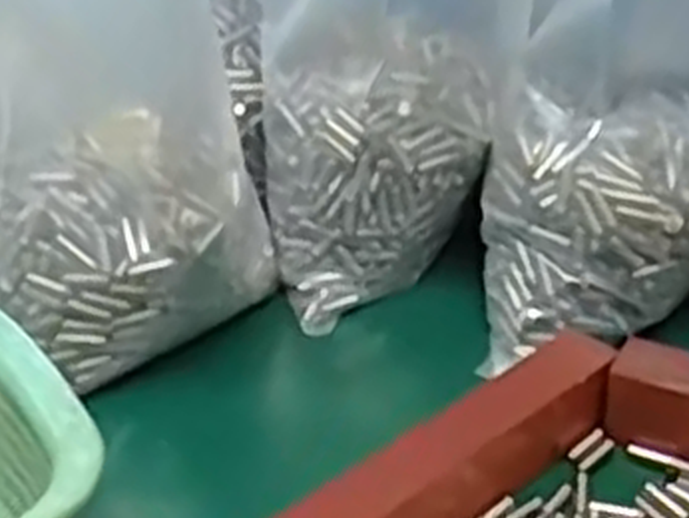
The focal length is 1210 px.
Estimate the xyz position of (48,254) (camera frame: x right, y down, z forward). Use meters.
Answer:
(-0.126, -0.002, 0.516)

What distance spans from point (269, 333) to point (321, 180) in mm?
78

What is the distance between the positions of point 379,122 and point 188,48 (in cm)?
9.8

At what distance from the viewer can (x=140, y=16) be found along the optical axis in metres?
0.50

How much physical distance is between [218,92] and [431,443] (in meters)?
0.18

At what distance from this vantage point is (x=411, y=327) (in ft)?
1.92

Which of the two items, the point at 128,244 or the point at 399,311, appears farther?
the point at 399,311

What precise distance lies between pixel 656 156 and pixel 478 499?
0.17 metres

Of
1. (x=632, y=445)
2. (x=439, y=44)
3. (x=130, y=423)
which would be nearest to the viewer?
(x=632, y=445)

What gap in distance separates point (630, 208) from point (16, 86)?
26.7cm

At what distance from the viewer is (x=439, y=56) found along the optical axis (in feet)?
1.98

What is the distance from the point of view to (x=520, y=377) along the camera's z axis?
47.6cm

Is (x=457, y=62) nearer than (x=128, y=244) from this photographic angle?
No

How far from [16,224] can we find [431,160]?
18.7cm

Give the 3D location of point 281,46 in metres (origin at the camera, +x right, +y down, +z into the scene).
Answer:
(-0.030, -0.101, 0.578)

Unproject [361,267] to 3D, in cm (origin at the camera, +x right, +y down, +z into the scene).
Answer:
(0.8, 0.4, 58.3)

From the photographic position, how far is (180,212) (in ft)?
1.72

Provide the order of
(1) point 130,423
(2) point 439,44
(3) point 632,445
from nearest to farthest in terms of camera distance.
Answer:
(3) point 632,445 < (1) point 130,423 < (2) point 439,44

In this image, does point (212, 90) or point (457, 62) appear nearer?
point (212, 90)

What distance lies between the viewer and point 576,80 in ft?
1.73

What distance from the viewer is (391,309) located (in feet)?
1.94

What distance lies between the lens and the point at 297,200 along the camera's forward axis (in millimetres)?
579

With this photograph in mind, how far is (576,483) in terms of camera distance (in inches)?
18.79
